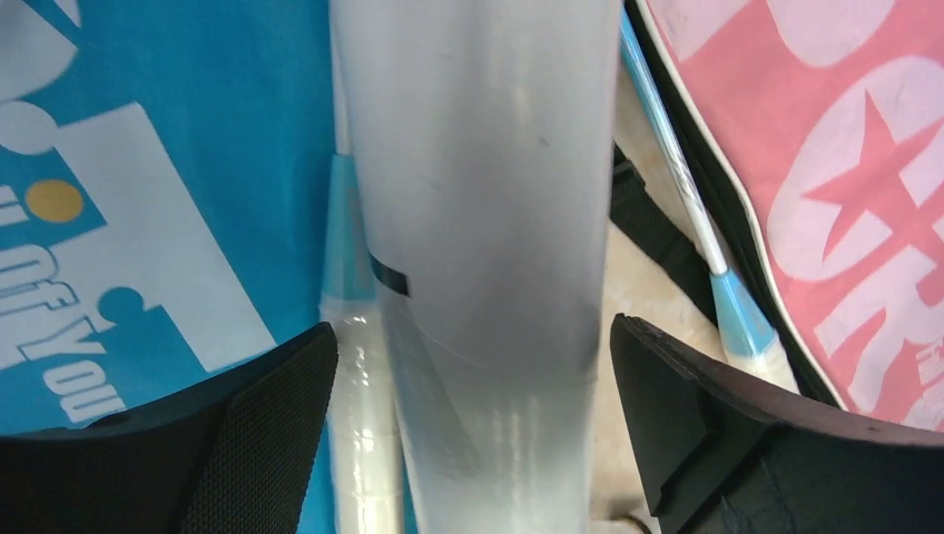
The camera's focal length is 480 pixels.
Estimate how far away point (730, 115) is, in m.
0.181
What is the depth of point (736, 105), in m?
0.180
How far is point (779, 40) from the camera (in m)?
0.175
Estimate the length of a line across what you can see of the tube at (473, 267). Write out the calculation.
Actual span: about 6.4 cm
Opposite edges: (373, 267), (602, 267)
Span in pixels = 602 - 373 = 229 px
